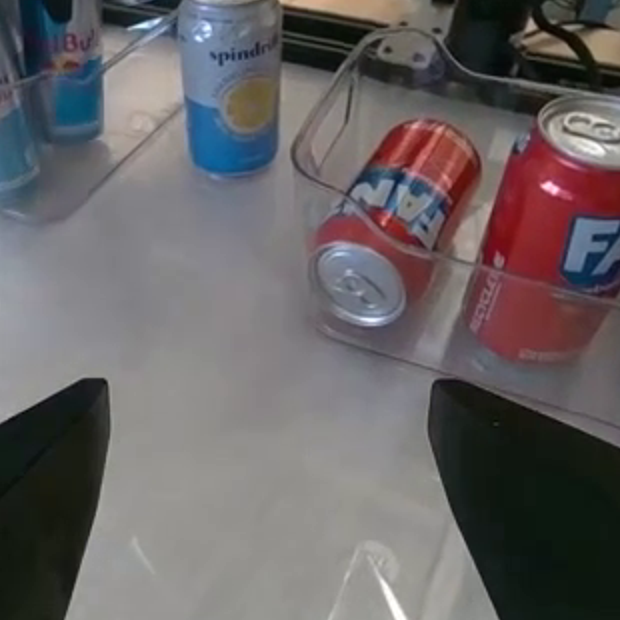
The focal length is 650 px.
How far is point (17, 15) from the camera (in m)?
0.391
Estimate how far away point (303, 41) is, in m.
0.589
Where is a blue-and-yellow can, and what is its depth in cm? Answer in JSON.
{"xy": [231, 71], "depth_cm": 40.3}
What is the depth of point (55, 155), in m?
0.460
